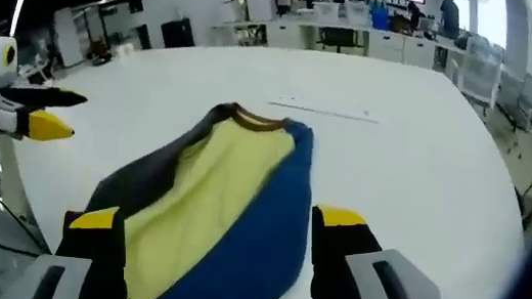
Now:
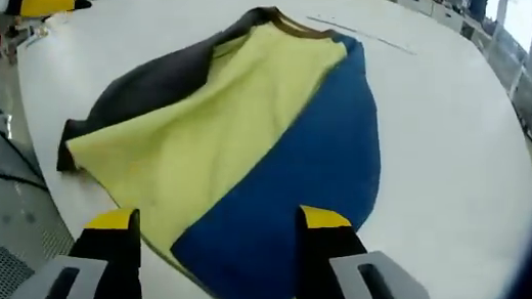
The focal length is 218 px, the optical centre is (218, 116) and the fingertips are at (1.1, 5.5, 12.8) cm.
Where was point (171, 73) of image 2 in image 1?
[143, 179]
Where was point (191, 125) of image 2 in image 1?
[161, 225]
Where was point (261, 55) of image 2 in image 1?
[218, 157]
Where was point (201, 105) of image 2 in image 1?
[167, 210]
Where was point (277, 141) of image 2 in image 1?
[224, 236]
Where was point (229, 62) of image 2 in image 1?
[194, 164]
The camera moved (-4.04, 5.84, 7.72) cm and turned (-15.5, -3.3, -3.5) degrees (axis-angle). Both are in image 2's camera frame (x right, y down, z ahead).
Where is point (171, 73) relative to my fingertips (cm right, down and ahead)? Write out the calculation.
In image 1: (143, 179)
Lens distortion: too large to triangulate
Estimated depth: about 27.3 cm
Right of the camera: about -6.0 cm
Down from the camera: about -5.6 cm
Offset = (right, down, depth) - fingertips = (-6.0, -5.6, 27.3) - (1.1, 5.5, 12.8) = (-7.1, -11.1, 14.5) cm
Between the fingers? no
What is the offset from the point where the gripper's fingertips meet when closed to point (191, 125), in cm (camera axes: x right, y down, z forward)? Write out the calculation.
In image 1: (161, 225)
Lens distortion: too large to triangulate
Estimated depth: about 22.1 cm
Right of the camera = (x - centre x) * depth / focal length = (191 - 218) * 22.1 / 218 = -2.7 cm
Down from the camera = (y - centre y) * depth / focal length = (125 - 116) * 22.1 / 218 = 0.9 cm
Offset = (right, down, depth) - fingertips = (-2.7, 0.9, 22.1) - (1.1, 5.5, 12.8) = (-3.8, -4.6, 9.3) cm
Between the fingers? no
